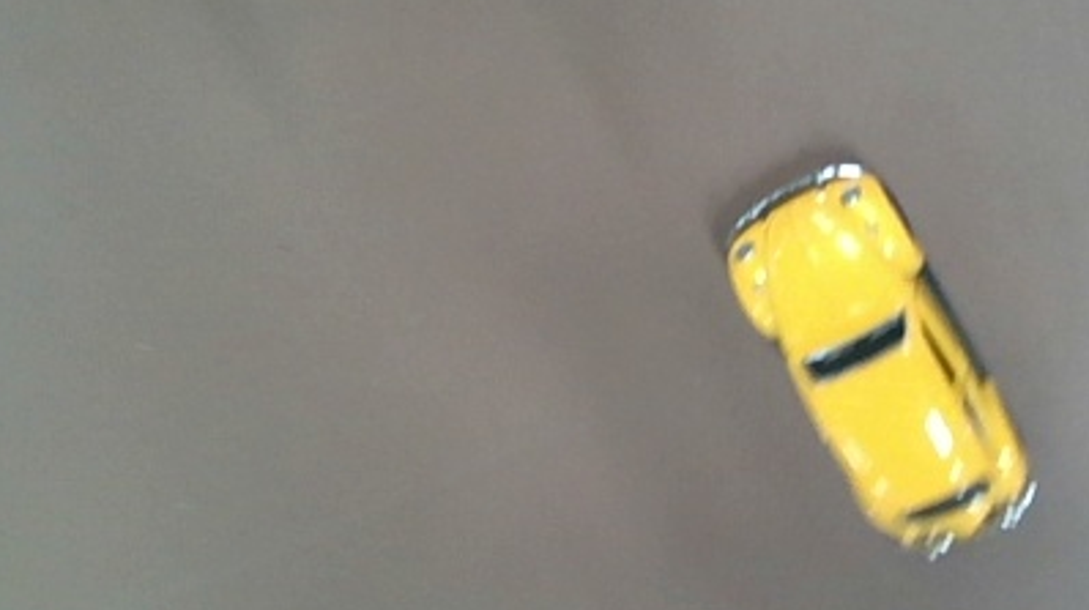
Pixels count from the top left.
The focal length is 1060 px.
The estimate for the length of the car is 108 millimetres.
The width of the car is 46 millimetres.
